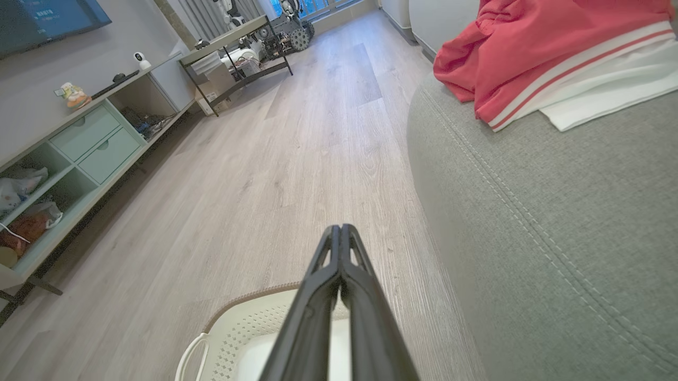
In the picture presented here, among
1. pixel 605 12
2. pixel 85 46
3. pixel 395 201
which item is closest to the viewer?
pixel 605 12

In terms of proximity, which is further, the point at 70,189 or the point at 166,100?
the point at 166,100

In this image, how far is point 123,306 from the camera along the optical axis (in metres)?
0.872

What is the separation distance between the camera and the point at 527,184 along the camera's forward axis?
0.712ft

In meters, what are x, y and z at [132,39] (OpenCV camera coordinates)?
(-1.716, -1.263, 2.139)

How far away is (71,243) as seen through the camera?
1.466 meters

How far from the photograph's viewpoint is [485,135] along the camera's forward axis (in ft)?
0.892

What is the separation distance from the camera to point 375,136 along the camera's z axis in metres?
1.041

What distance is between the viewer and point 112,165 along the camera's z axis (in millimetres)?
1425

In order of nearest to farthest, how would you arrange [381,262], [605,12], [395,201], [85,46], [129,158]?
1. [605,12]
2. [381,262]
3. [395,201]
4. [129,158]
5. [85,46]

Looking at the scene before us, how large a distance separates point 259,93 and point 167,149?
853 millimetres

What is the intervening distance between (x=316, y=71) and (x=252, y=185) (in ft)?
4.320

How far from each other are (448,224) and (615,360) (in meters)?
0.163

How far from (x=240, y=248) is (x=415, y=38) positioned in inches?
55.84

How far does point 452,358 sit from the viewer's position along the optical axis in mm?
440

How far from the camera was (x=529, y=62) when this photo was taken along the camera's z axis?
9.56 inches

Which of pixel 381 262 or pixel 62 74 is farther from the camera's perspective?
pixel 62 74

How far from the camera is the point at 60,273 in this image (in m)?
1.255

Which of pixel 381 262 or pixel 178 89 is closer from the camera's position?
pixel 381 262

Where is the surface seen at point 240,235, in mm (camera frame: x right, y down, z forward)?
(-335, 151, 904)

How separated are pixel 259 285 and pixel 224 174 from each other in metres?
0.767

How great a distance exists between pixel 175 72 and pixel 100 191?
1.158 m

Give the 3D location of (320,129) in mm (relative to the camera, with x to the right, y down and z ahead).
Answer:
(-84, -296, 1270)
